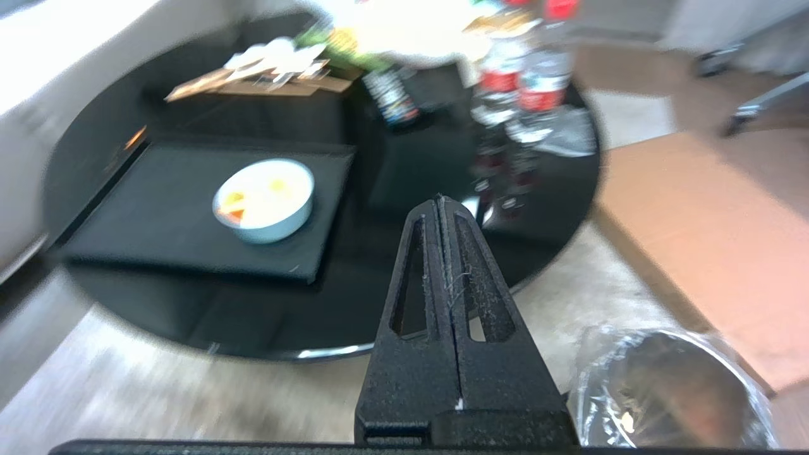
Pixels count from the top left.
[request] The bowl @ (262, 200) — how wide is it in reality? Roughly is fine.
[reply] 13 centimetres
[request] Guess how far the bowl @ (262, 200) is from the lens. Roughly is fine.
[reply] 56 centimetres
